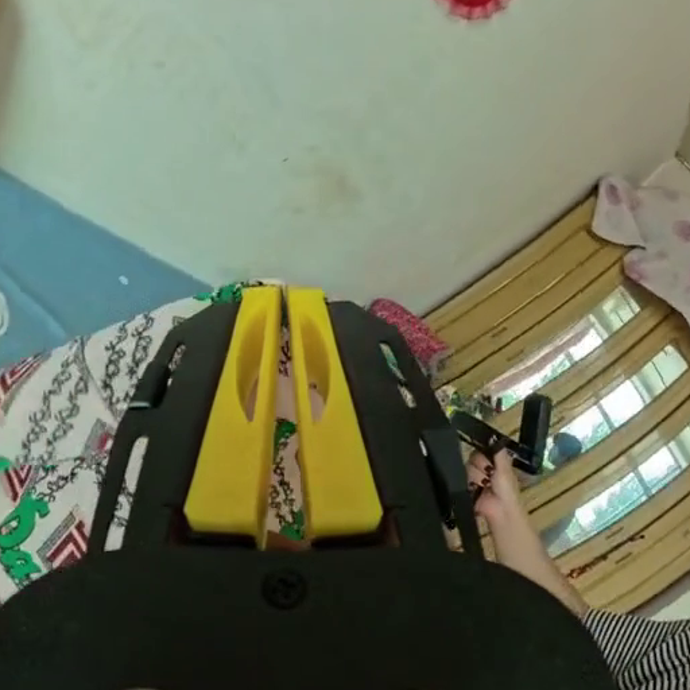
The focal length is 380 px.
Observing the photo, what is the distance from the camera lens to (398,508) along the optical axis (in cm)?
6.9

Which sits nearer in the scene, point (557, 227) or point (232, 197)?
point (232, 197)

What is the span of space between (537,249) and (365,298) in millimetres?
1019

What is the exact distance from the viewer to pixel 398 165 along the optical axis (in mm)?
1054

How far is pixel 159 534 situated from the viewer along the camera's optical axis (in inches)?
2.28

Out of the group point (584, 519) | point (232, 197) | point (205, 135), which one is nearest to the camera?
point (205, 135)

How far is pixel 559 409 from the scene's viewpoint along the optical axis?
1.716m

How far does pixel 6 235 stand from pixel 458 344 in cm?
190.3

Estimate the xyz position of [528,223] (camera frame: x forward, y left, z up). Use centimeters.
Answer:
(177.6, -96.2, 59.2)

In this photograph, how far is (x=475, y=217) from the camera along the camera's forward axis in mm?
1508

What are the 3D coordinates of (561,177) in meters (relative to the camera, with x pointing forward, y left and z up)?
(1.549, -1.059, 0.752)

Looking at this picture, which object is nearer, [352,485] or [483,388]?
[352,485]

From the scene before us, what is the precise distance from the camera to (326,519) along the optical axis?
0.218 ft

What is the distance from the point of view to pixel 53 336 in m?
0.501

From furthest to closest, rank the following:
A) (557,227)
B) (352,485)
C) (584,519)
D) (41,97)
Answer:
(557,227) → (584,519) → (41,97) → (352,485)

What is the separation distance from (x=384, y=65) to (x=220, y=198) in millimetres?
527

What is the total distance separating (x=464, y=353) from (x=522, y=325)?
1.089ft

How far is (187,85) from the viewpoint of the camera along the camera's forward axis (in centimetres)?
58.7

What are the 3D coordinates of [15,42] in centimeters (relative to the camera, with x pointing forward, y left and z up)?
(33.4, 53.8, 50.4)

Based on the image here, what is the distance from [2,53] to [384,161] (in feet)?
3.202

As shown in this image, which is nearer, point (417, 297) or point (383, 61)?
point (383, 61)

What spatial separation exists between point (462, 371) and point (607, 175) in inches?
54.45

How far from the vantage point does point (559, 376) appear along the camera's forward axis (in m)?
1.752
